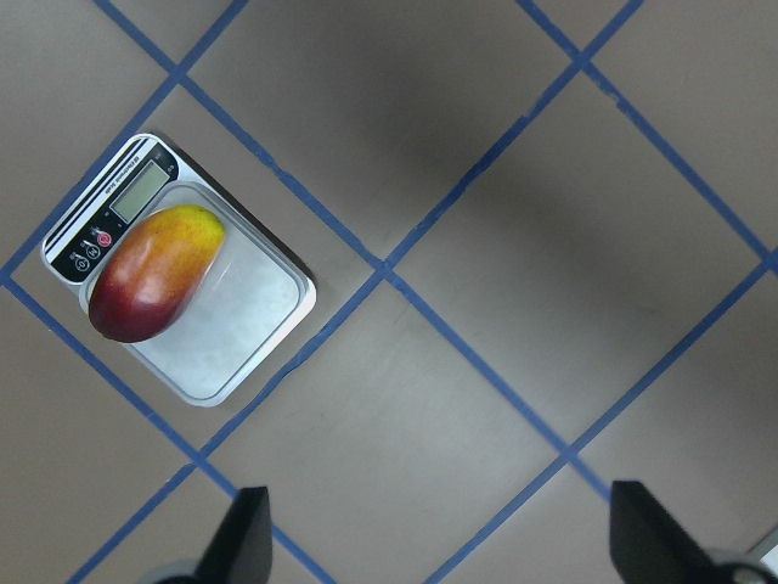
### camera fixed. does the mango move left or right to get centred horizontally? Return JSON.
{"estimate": "right"}

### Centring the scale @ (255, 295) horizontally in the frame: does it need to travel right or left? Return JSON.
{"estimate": "right"}

